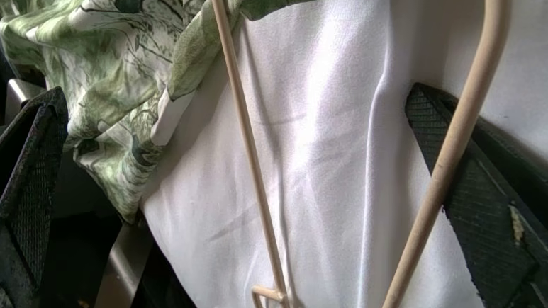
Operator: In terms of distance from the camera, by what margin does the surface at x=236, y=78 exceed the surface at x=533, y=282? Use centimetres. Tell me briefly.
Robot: The surface at x=236, y=78 sits 8.9cm further back.
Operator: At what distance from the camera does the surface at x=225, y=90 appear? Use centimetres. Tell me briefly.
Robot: Roughly 19.2cm.
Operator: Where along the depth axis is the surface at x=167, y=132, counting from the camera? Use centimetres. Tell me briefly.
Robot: About 22.9cm from the camera.
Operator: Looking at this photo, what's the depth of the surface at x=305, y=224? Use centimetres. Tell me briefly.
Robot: The camera is 16.7cm from the surface at x=305, y=224.
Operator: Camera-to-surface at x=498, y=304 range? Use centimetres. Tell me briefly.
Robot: About 9.2cm.
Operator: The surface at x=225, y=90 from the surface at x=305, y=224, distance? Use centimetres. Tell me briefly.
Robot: Around 6.5cm.
